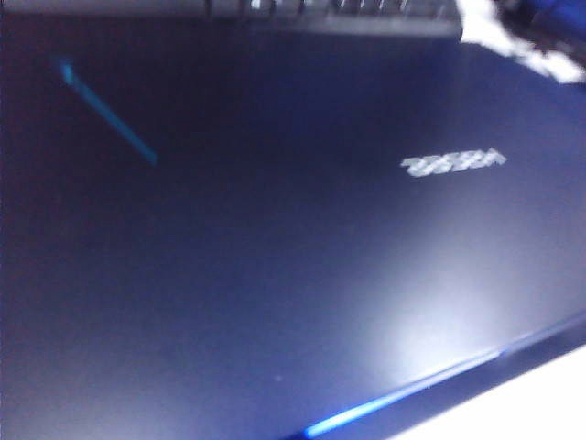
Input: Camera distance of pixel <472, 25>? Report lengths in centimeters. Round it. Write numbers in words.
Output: Forty-two centimetres.
